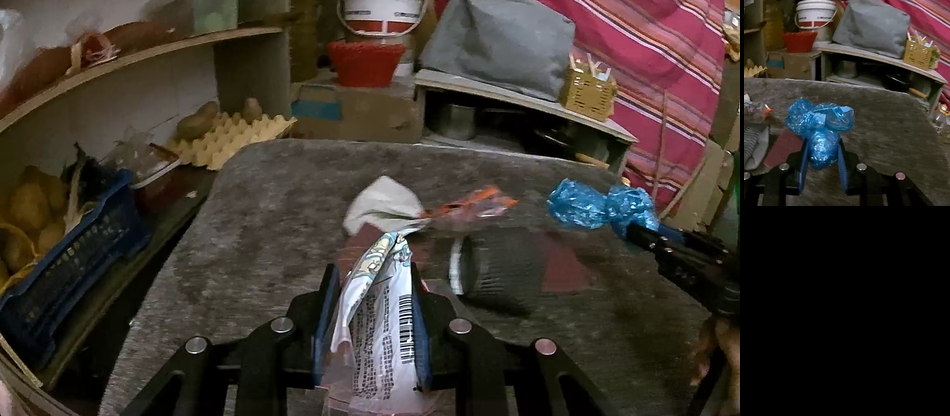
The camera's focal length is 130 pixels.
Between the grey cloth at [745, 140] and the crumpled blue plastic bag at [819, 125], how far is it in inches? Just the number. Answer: 4.9
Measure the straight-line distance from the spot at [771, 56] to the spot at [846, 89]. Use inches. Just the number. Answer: 23.2
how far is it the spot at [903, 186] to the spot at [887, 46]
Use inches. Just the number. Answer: 29.3
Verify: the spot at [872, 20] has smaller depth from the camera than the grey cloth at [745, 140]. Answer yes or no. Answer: No
